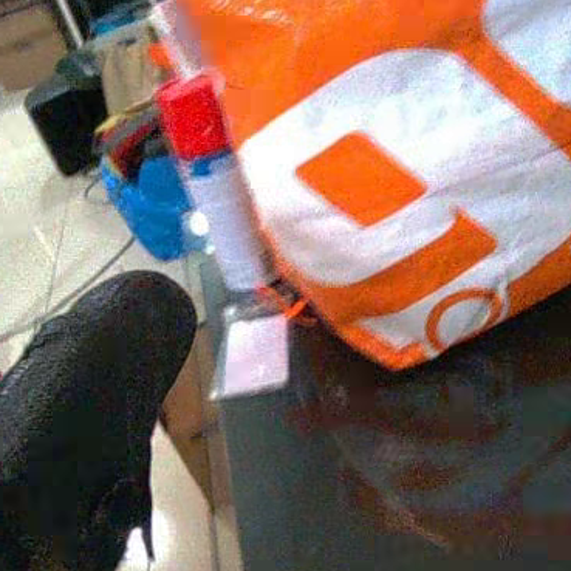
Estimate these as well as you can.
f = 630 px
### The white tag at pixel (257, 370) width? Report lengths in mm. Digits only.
50

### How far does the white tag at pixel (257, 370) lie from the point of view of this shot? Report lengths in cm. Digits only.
48.1

